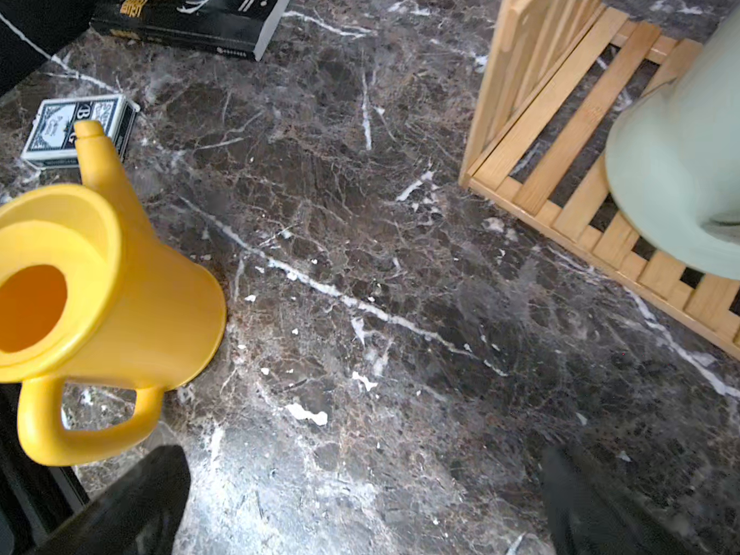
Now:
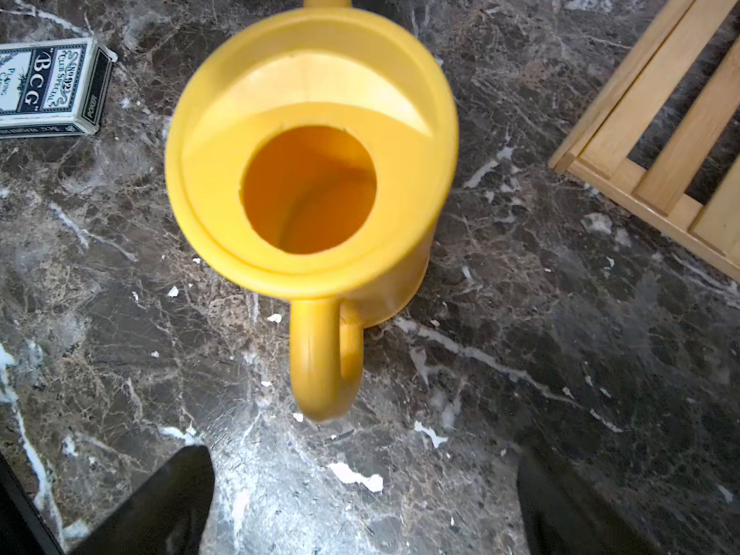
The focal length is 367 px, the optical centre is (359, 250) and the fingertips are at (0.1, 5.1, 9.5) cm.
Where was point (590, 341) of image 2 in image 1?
[485, 310]
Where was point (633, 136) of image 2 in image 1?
[513, 160]
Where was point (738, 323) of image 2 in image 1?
[594, 295]
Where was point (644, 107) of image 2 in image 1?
[522, 140]
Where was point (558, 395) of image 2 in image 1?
[461, 349]
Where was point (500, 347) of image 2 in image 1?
[419, 315]
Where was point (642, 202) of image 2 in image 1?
[518, 207]
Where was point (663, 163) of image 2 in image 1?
[533, 179]
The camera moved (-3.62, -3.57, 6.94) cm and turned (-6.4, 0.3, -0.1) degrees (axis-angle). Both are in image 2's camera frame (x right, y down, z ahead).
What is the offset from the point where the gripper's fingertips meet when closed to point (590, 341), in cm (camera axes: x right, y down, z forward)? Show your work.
Same point in image 1: (485, 310)
Lens distortion: small
Without the rotation = (485, 310) rotated by (6.4, -0.3, 0.1) degrees = (481, 269)
Parallax in x = 481 - 590 = -109 px
Pixels from centre = 481 - 359 = 122 px
Depth = (focal length * move right - pixels from centre * move ahead) / parallax = (367 * (-3.62) - 122 * 6.94) / (-109) = (-1328.54 - 846.68) / (-109) = -2175.22 / (-109) = 20.0 cm
Right of the camera ~ 12.6 cm
Down from the camera ~ 4.6 cm
From the fingertips = (right, down, depth) - fingertips = (12.6, 4.6, 20.0) - (0.1, 5.1, 9.5) = (12.5, -0.5, 10.5) cm
Would closing now pinch that exact spot? no
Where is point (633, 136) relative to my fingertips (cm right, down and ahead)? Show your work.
Same point in image 1: (513, 160)
Lens distortion: small
Without the rotation = (513, 160) rotated by (6.4, -0.3, 0.1) degrees = (516, 116)
Parallax in x = 516 - 633 = -117 px
Pixels from centre = 516 - 359 = 157 px
Depth = (focal length * move right - pixels from centre * move ahead) / parallax = (367 * (-3.62) - 157 * 6.94) / (-117) = (-1328.54 - 1089.58) / (-117) = -2418.12 / (-117) = 20.7 cm
Right of the camera ~ 15.5 cm
Down from the camera ~ -6.0 cm
From the fingertips = (right, down, depth) - fingertips = (15.5, -6.0, 20.7) - (0.1, 5.1, 9.5) = (15.4, -11.1, 11.2) cm
Would closing now pinch that exact spot? no
